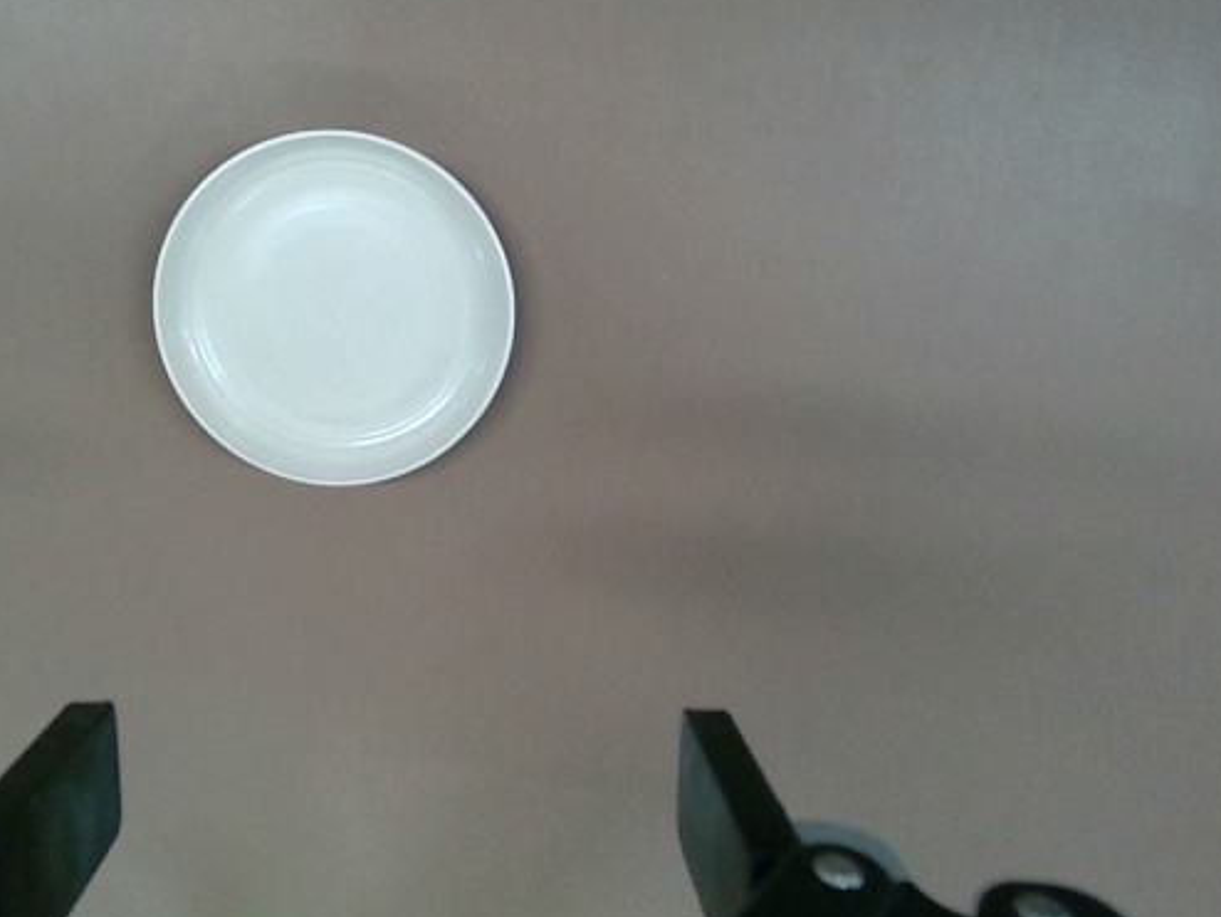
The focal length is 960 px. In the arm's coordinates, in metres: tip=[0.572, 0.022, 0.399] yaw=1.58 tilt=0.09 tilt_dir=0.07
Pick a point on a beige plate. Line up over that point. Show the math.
Beige plate: at (334, 305)
Going straight down, the gripper lands at: (440, 346)
Error right in the image ≈ -0.060 m
Error up in the image ≈ 0.025 m
Image right, in the arm's axes = (cos(yaw), sin(yaw)) = (cos(1.58), sin(1.58)) = (-0.009, 1.000)
Image up, in the arm's axes = (-sin(yaw), cos(yaw)) = (-1.000, -0.009)
Move = error right × image right + error up × image up = -0.060 × (-0.009, 1.000) + 0.025 × (-1.000, -0.009) = (-0.024, -0.060) m
Goal = tip + move = (0.572, 0.022) + (-0.024, -0.060) = (0.548, -0.038) m
Distance to move = √((-0.024)² + (-0.060)²) = 0.065 m
Lined up already (within 0.02 m)? 0.065 ≥ 0.02, so no
